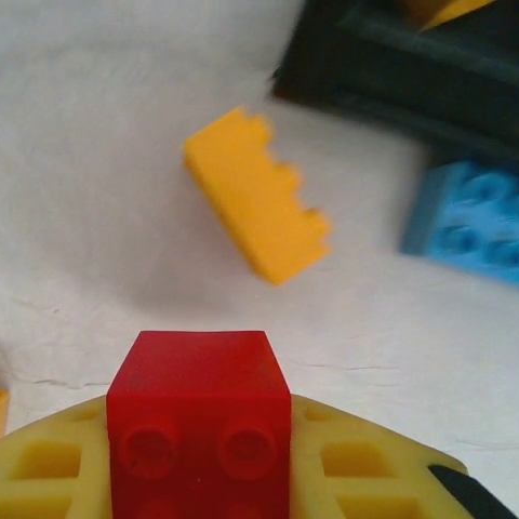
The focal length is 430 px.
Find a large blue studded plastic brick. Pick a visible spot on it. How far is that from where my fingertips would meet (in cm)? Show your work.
Where the fingertips would meet: at (200, 421), depth ≈ 9.3 cm
Large blue studded plastic brick: at (490, 227), depth ≈ 13.0 cm
Forward = object depth − fingertip depth = 13.0 − 9.3 = 3.7 cm
Right of the fingertips ≈ 9.0 cm
Down from the fingertips ≈ -4.6 cm
Straight-line distance = √(forward² + right² + down²) = √(3.7² + 9.0² + (-4.6)²) = 10.8 cm
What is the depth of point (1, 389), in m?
0.151
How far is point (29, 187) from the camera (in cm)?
14.7
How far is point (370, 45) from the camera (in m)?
0.104
